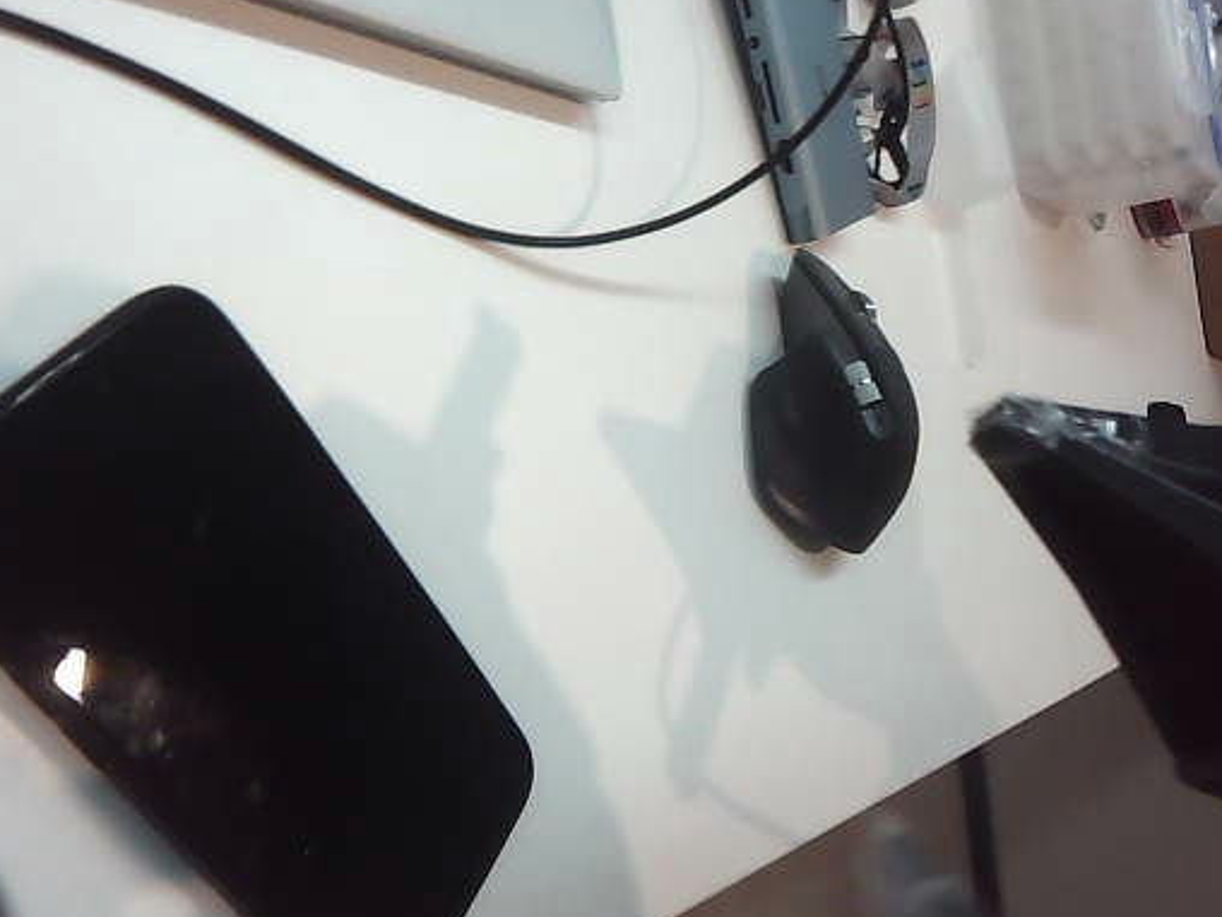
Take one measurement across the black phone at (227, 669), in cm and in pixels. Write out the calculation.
Actual size: about 8.0 cm
Edges: (113, 780), (376, 526)
Apparent size = sqrt((376 - 113)^2 + (780 - 526)^2) = 366 px
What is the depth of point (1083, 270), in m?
0.811
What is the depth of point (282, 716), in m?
0.235
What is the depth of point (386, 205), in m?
0.293
